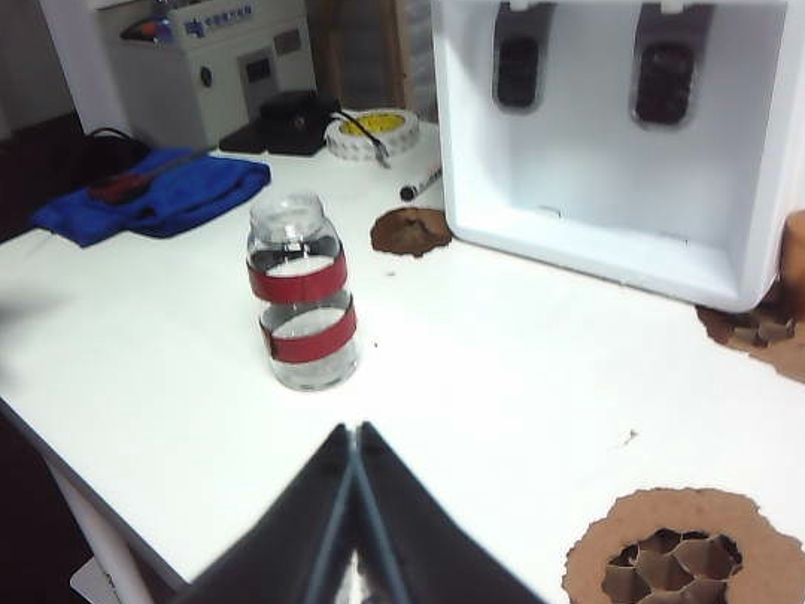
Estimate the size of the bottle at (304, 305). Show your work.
Real size ~ 13.0 cm
Edge pixels: (282, 195), (321, 388)
Apparent size = sqrt((321 - 282)**2 + (388 - 195)**2) = 197 px
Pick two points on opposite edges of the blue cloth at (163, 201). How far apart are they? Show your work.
Real size ~ 24.3 cm
Edge pixels: (54, 232), (268, 173)
Apparent size = sqrt((268 - 54)**2 + (232 - 173)**2) = 222 px
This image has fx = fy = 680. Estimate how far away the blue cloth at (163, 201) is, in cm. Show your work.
Depth = focal length * real size / apparent size = 680 * 24.3 / 222 = 74.4 cm
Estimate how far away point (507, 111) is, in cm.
50.2
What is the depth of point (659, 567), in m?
0.315
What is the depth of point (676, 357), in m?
0.435
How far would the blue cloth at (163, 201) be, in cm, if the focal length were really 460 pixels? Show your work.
Depth = focal length * real size / apparent size = 460 * 24.3 / 222 = 50.4 cm
